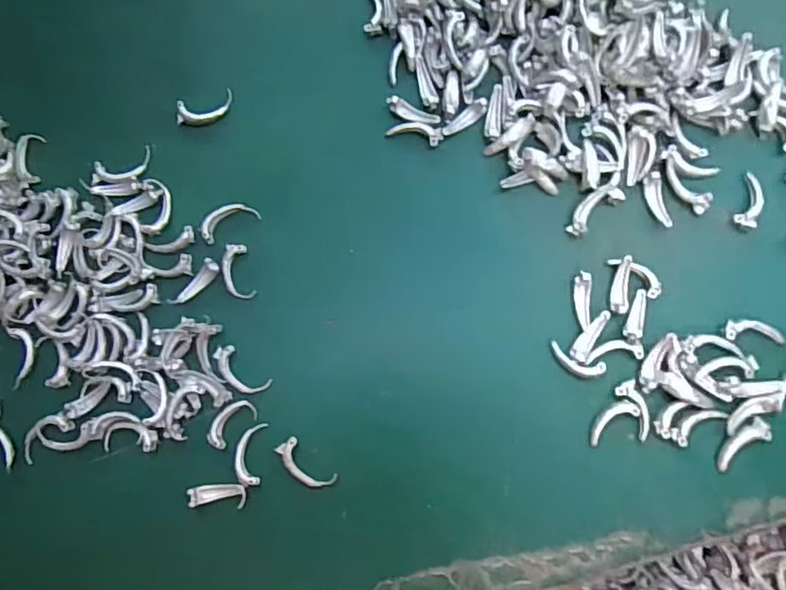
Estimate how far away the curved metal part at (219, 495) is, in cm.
21.3
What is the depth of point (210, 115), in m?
0.232
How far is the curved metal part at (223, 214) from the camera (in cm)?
22.6
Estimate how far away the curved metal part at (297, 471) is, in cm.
21.2
